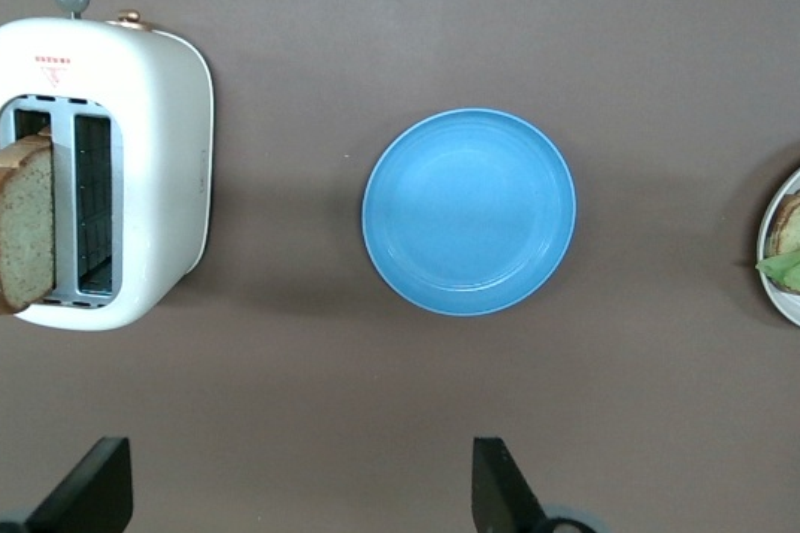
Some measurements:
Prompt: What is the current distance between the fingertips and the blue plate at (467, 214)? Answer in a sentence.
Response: I'd put it at 0.422 m.

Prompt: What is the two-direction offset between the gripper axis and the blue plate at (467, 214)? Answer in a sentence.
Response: The gripper should go 0.132 m to the right and 0.043 m up.

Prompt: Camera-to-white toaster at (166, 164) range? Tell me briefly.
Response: Looks like 0.416 m.

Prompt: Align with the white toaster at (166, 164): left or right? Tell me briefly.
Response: From what I can see, left.

